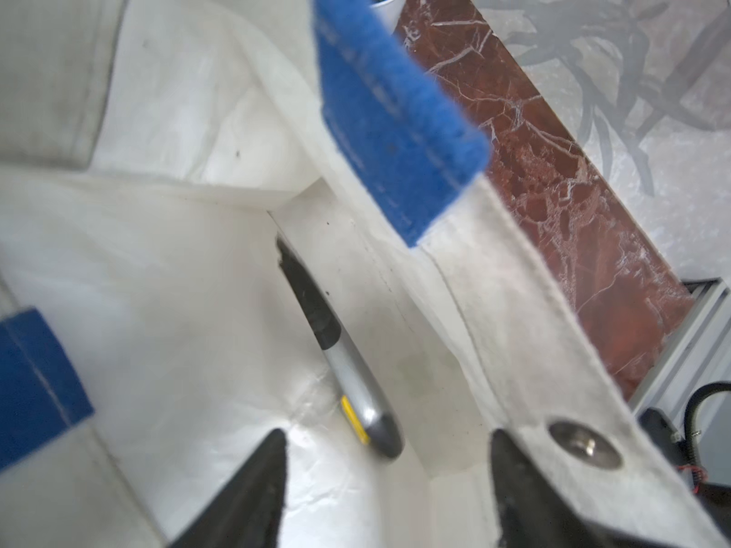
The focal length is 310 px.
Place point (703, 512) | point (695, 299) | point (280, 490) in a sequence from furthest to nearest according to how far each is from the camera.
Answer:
point (695, 299), point (280, 490), point (703, 512)

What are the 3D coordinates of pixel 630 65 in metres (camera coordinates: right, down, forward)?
(0.330, -0.242, 0.352)

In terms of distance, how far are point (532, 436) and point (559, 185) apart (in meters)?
0.407

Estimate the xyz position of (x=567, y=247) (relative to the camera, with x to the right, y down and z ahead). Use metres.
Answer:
(0.259, -0.031, 0.370)

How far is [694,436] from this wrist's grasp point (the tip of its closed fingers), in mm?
474

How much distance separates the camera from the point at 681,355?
37.2cm

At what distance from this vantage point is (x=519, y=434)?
0.074m

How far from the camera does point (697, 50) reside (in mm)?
299

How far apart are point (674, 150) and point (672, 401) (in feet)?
0.994

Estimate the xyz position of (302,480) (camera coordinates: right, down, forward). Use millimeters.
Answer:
(-41, 129, 210)

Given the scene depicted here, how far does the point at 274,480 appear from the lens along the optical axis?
0.283 feet

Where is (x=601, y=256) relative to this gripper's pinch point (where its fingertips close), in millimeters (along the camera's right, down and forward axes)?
(302, -71, 281)

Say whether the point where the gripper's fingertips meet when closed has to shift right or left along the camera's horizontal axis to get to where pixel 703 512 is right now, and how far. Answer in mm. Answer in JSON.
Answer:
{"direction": "right", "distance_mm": 59}

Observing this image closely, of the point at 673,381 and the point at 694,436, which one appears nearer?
the point at 694,436

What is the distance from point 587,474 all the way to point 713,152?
491 millimetres

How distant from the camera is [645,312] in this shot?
1.228 feet

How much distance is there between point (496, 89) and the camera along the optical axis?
1.285ft

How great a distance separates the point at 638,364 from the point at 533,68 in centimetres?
42.1

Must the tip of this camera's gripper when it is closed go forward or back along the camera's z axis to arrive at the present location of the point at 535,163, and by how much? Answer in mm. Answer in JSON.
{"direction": "forward", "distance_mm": 288}

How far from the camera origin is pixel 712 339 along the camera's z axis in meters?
0.384

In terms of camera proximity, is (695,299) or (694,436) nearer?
(694,436)

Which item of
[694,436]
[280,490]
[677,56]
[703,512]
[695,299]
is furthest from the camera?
[695,299]

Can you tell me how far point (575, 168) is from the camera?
391 mm

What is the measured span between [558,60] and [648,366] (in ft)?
1.343

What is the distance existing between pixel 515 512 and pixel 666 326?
1.556 feet

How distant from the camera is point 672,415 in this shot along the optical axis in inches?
13.95

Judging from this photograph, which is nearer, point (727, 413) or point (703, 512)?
point (703, 512)
